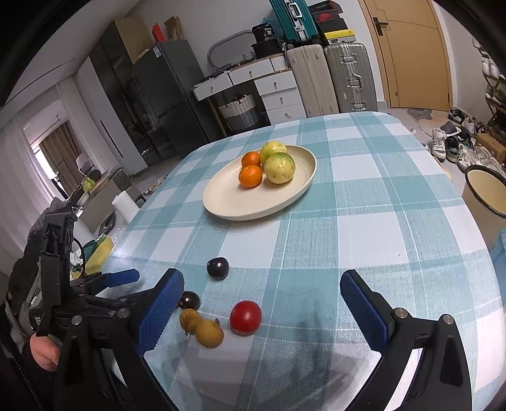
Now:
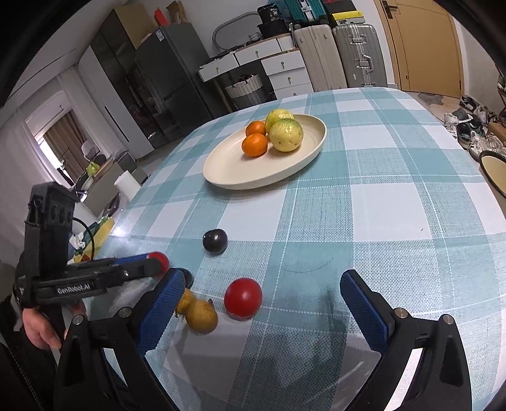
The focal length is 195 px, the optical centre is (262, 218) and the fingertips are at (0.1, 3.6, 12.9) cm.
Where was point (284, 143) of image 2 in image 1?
[278, 176]
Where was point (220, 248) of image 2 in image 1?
[223, 274]
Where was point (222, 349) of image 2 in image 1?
[228, 361]
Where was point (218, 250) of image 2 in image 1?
[221, 276]
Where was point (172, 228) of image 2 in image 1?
[175, 253]
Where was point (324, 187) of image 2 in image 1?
[313, 218]
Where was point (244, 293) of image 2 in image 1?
[246, 313]
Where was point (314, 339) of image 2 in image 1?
[306, 349]
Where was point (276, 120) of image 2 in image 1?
[270, 153]
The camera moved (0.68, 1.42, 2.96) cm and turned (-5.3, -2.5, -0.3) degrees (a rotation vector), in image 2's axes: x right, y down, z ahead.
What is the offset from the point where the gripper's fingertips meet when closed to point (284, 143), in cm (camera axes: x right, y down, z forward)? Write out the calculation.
Match in image 1: (278, 176)
Lens distortion: too large to triangulate
Depth by eye ≈ 25.6 cm
Right of the camera ≈ 3.1 cm
Down from the camera ≈ -10.6 cm
Offset = (right, down, depth) − fingertips = (3.1, -10.6, 25.6) − (0.1, 3.6, 12.9) = (3.0, -14.2, 12.7) cm
Would the fingertips close on that exact spot? no
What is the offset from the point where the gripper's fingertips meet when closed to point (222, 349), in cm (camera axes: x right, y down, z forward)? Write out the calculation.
Match in image 1: (228, 361)
Lens distortion: significant, but it mostly cancels in the depth
With the camera's turn undone = (228, 361) rotated by (5.3, 2.5, 0.3) degrees = (238, 334)
Shift in x = 238 − 222 = 16 px
Pixels from centre = 238 − 262 = -24 px
Depth = (focal length × move right − pixels from centre × move ahead) ÷ shift = (195 × 0.68 − (-24) × 2.96) ÷ 16 = (132.6 − (-71.04)) ÷ 16 = 203.64 ÷ 16 = 12.7 cm
Right of the camera ≈ -3.2 cm
Down from the camera ≈ 10.4 cm
Offset = (right, down, depth) − fingertips = (-3.2, 10.4, 12.7) − (0.1, 3.6, 12.9) = (-3.3, 6.8, -0.2) cm
Would the fingertips close on that exact spot? no
